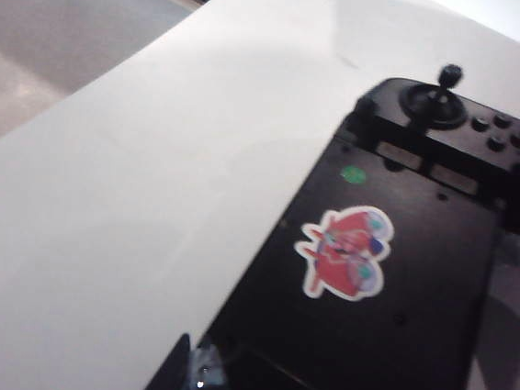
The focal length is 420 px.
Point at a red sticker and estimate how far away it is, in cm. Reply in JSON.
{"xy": [344, 252], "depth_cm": 16.3}
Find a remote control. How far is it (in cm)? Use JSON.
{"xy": [372, 293], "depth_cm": 15.4}
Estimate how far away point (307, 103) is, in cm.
26.3
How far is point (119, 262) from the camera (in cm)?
17.5
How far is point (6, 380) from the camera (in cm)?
14.2
